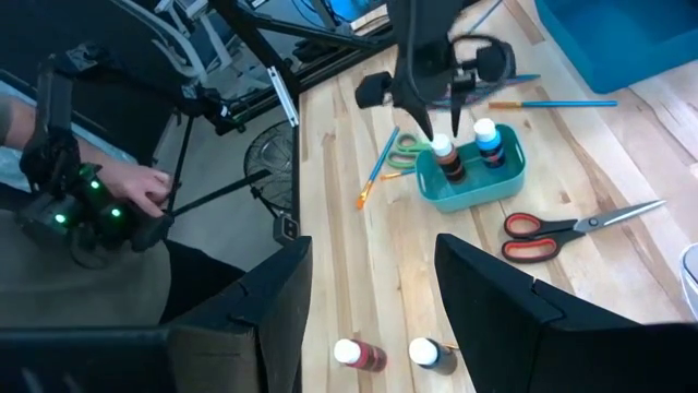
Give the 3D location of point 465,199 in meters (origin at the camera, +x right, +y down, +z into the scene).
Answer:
(0.170, 0.009, 0.508)

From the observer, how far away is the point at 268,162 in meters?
1.692

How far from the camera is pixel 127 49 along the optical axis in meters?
2.484

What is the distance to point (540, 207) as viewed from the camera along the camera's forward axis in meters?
0.500

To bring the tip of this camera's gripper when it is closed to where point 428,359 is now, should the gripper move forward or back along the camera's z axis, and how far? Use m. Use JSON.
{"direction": "forward", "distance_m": 0.278}

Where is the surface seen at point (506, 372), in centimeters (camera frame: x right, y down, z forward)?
(3.2, 3.6, 7.0)

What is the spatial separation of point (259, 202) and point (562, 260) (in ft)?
6.121

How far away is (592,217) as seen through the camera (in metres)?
0.456

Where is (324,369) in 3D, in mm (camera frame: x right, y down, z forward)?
(-35, 272, 541)

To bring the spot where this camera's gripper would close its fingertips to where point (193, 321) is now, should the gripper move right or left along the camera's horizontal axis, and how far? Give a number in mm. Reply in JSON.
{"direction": "left", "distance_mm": 36}

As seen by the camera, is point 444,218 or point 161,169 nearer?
point 444,218

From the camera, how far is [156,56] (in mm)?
2348

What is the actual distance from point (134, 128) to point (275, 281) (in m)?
3.360

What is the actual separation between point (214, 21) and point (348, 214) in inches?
84.23

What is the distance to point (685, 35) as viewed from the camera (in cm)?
44.9

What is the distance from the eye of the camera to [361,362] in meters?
0.445

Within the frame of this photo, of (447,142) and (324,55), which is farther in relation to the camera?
(324,55)

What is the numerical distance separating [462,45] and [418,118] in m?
0.384

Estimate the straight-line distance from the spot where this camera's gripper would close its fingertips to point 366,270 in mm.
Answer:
493

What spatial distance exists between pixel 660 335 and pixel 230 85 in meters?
2.833

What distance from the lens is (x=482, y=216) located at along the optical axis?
1.760 ft

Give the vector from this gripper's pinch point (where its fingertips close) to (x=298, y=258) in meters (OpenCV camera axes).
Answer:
(-0.022, -0.003, -0.023)

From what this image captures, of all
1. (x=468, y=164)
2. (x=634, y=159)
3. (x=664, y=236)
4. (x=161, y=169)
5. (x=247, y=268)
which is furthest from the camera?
(x=161, y=169)

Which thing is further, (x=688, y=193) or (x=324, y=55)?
(x=324, y=55)

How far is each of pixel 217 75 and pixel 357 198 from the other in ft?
7.144

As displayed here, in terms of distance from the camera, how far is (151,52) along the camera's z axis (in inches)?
93.17

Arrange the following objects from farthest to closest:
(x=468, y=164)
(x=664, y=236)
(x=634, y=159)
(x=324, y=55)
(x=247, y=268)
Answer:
1. (x=247, y=268)
2. (x=324, y=55)
3. (x=468, y=164)
4. (x=634, y=159)
5. (x=664, y=236)
